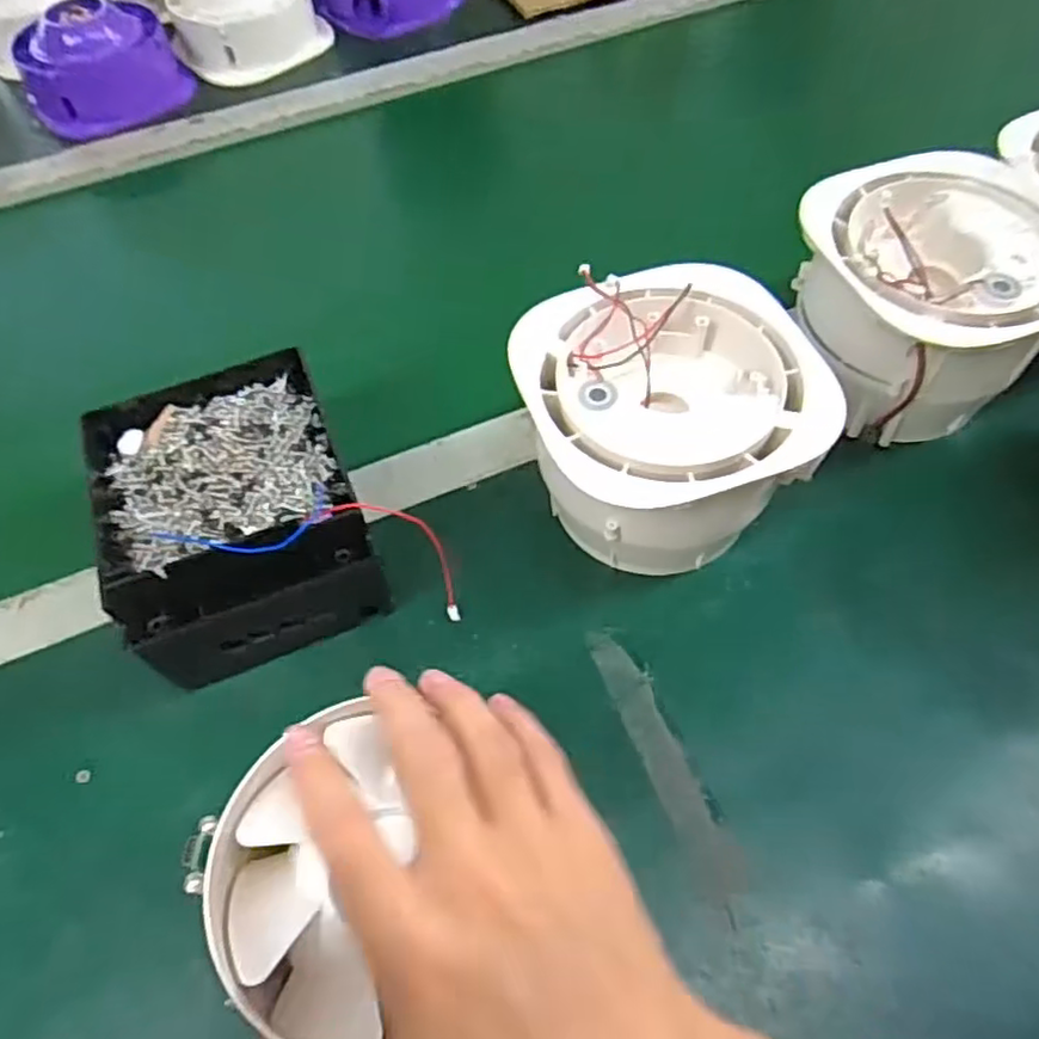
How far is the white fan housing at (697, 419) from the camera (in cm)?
40.8
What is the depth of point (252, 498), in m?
0.37
